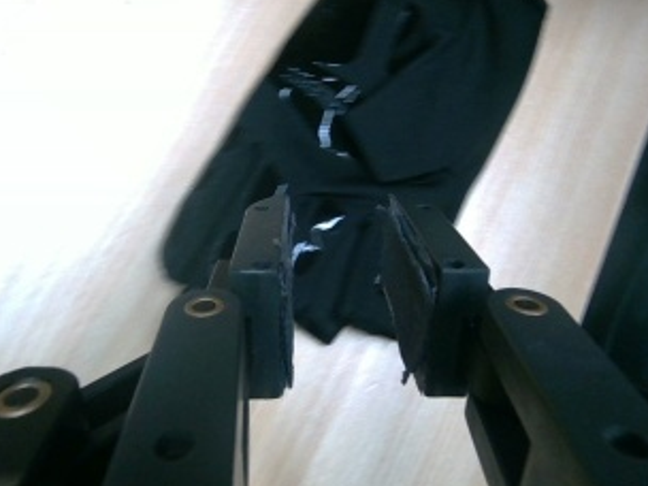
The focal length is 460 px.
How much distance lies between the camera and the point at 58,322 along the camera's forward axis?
0.157m

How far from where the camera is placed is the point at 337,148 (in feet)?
0.581

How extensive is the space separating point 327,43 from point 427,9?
0.046 meters

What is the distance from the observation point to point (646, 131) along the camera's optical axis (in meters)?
0.235

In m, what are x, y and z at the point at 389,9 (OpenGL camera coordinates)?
(0.026, 0.095, -0.189)

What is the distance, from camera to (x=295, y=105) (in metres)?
0.177

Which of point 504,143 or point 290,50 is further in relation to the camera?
point 504,143

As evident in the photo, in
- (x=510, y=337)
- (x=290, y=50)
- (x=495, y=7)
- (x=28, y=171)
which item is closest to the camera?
(x=510, y=337)

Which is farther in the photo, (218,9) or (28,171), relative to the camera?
(218,9)

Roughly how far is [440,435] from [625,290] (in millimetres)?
136

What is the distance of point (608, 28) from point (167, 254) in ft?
0.803

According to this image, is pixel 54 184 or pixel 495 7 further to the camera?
pixel 495 7

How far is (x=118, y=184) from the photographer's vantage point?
0.556 ft

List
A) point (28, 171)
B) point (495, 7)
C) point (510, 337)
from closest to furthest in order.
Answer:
point (510, 337)
point (28, 171)
point (495, 7)

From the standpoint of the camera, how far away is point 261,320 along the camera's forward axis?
3.27 inches

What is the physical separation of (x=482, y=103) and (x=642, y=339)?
0.148 meters

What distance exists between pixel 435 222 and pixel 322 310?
78mm

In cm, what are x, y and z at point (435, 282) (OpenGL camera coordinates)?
(2.0, -0.7, -8.2)

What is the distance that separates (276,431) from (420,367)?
3.87 inches

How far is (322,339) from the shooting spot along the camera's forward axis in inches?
6.78

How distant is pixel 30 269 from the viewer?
0.157 metres

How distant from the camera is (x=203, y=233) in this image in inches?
6.34

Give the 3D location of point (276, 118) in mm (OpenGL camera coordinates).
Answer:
(-18, 47, -174)
